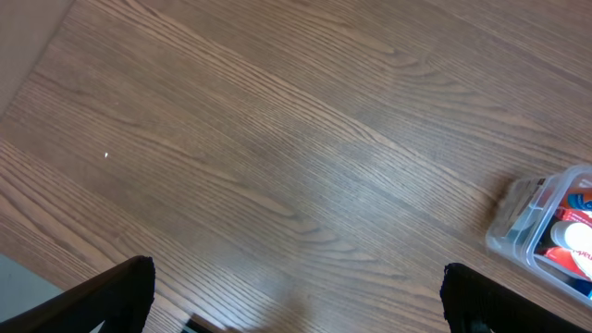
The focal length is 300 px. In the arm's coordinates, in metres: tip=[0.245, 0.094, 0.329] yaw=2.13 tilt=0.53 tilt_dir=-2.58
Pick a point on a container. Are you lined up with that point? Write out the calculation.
Container: at (524, 217)
Where the gripper would land: (296, 208)
Gap right in the image ≈ 0.274 m
Gap up in the image ≈ -0.004 m
Image right, in the arm's axes = (cos(yaw), sin(yaw)) = (cos(2.13), sin(2.13)) = (-0.531, 0.848)
Image up, in the arm's axes = (-sin(yaw), cos(yaw)) = (-0.848, -0.531)
Move = gap right × image right + gap up × image up = 0.274 × (-0.531, 0.848) + (-0.004) × (-0.848, -0.531) = (-0.142, 0.234) m
Target = tip + move = (0.245, 0.094) + (-0.142, 0.234) = (0.103, 0.328) m
Distance to move = √((-0.142)² + 0.234²) = 0.274 m
Lined up (within 0.02 m)? 0.274 ≥ 0.02, so no
